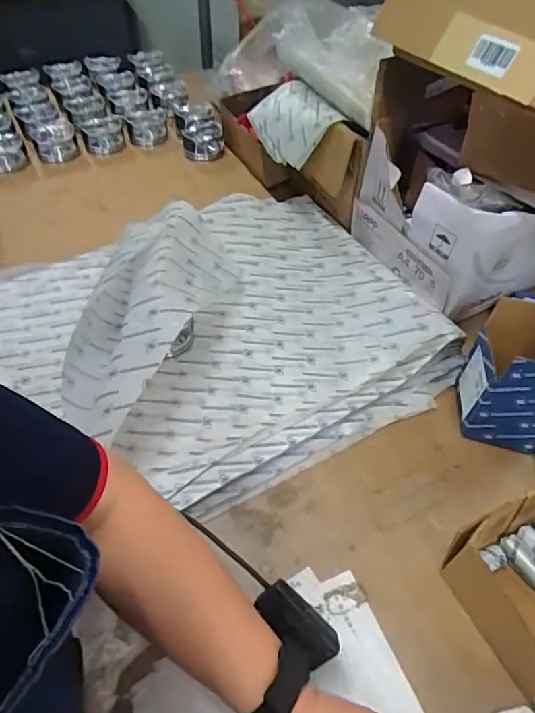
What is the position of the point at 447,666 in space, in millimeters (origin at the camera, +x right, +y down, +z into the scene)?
(167, 288, 470)

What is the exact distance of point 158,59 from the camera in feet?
3.953

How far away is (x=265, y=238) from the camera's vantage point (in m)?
0.838

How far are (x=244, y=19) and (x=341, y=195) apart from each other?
0.615 metres

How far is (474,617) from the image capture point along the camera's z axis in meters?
0.478

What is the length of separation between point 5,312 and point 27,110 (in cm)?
56.4

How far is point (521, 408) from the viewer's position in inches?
22.36

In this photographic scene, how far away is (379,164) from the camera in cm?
70.8

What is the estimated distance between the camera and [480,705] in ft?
1.461

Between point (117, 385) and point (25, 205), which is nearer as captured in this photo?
point (117, 385)

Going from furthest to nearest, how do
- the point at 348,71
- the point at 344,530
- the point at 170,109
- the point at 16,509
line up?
1. the point at 170,109
2. the point at 348,71
3. the point at 344,530
4. the point at 16,509

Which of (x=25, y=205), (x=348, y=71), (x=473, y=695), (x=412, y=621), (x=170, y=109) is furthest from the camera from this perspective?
(x=170, y=109)

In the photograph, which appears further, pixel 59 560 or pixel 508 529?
pixel 508 529

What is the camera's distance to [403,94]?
2.353 feet

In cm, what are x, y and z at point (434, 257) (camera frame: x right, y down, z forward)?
(22.8, -13.5, 68.9)

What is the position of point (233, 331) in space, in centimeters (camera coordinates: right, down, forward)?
(-4.8, -3.5, 71.0)

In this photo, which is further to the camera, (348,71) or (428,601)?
(348,71)

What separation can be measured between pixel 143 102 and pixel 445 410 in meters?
0.888

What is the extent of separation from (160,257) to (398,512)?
1.363ft

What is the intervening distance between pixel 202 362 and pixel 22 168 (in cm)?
59.7

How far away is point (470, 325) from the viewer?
776mm

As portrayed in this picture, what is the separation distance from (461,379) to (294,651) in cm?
42.7

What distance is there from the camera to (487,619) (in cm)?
46.6
